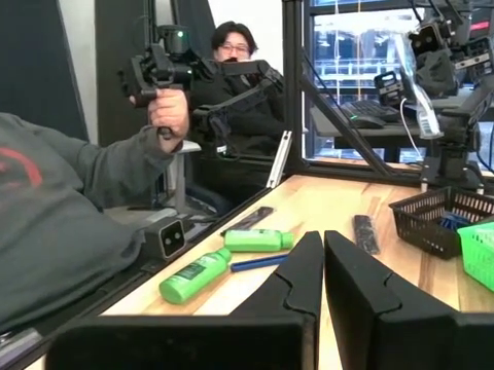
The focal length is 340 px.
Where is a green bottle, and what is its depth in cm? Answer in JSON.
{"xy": [183, 284], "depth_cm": 37.1}
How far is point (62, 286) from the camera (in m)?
0.569
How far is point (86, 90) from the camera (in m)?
2.505
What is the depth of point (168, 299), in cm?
37.1
